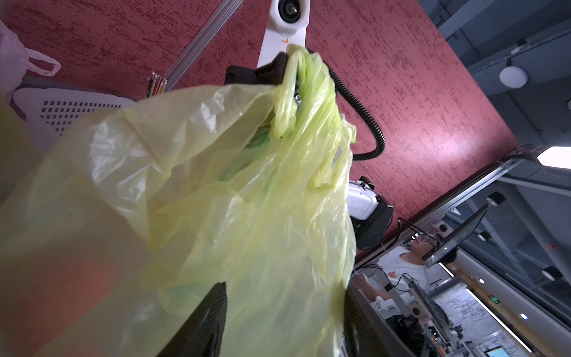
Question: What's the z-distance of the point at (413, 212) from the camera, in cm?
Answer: That's 76.7 centimeters.

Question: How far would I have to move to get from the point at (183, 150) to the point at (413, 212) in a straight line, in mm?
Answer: Just about 875 millimeters.

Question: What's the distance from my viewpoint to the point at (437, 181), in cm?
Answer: Somewhere near 73.6 centimeters.

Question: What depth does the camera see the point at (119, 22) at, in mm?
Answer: Depth: 528 millimeters.

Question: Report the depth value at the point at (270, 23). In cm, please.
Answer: The depth is 18.2 centimeters.

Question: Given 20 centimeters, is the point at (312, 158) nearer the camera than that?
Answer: Yes

